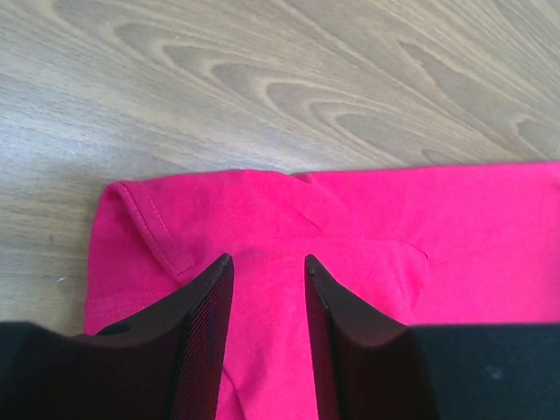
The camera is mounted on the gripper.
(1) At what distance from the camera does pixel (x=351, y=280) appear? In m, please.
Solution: 0.258 m
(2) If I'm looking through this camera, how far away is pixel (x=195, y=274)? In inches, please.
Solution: 7.5 in
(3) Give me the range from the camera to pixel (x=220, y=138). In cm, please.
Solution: 20.8 cm
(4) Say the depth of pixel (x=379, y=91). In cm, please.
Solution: 27.0 cm
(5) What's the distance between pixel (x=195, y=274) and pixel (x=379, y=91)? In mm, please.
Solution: 190 mm
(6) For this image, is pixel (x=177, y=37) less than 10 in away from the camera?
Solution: yep
